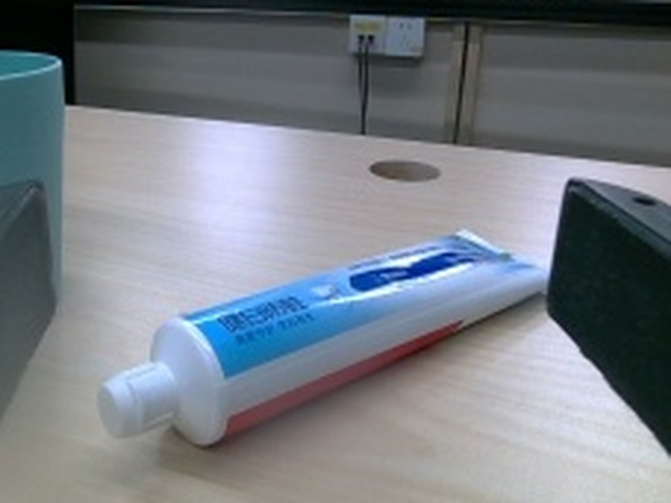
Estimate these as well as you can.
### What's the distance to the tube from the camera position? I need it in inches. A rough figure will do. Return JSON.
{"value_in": 7}

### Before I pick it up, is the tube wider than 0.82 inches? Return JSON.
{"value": true}

